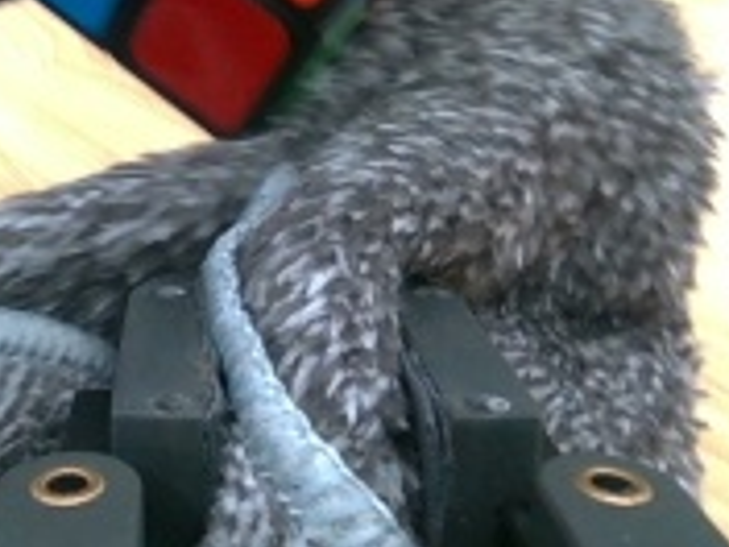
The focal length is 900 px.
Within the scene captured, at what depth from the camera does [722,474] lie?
20.9cm

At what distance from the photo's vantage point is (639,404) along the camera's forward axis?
0.106 metres

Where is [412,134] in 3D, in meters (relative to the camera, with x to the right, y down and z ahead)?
(0.004, -0.014, 0.096)

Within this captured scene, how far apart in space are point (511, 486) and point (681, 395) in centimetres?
4.3

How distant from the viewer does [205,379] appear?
77 mm

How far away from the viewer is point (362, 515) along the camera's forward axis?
2.85 inches

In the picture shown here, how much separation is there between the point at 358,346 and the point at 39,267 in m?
0.041

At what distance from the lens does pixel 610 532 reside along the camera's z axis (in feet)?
0.223

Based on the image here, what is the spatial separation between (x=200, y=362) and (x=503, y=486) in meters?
0.028

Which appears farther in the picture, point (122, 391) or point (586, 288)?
point (586, 288)

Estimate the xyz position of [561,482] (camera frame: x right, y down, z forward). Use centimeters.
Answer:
(1.5, 1.6, 7.4)

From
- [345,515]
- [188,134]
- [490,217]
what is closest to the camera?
[345,515]

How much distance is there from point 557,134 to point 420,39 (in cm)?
2.1

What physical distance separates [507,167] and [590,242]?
1.5cm

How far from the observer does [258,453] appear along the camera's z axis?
0.076m

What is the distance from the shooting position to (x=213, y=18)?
0.308 ft

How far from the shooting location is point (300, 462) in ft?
0.243

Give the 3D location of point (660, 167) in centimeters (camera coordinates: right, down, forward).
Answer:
(3.2, -1.1, 10.5)

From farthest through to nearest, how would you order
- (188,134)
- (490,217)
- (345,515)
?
1. (188,134)
2. (490,217)
3. (345,515)

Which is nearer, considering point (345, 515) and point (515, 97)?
point (345, 515)

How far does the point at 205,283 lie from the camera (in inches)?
3.57

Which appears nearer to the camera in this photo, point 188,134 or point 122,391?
point 122,391
